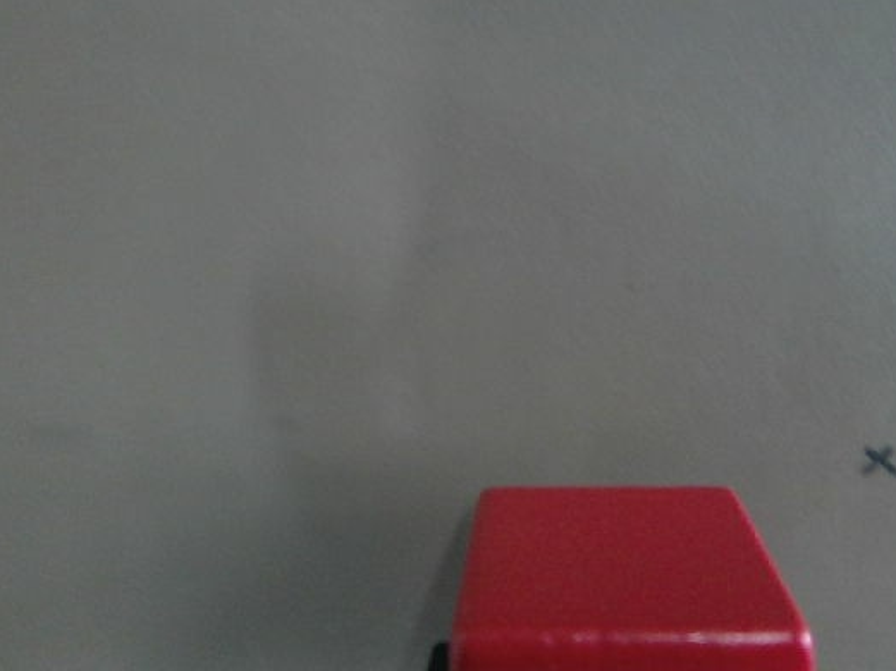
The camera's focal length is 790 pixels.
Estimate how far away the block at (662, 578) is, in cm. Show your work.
Actual size ≈ 4.7 cm
Endpoints: (463, 578), (779, 578)
Size in the image = 779 − 463 = 316 px
Depth = focal length × actual size ÷ size in the image = 790 × 4.7 ÷ 316 = 11.8 cm
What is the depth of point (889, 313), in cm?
16.9
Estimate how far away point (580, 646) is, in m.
0.103
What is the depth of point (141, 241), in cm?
16.8
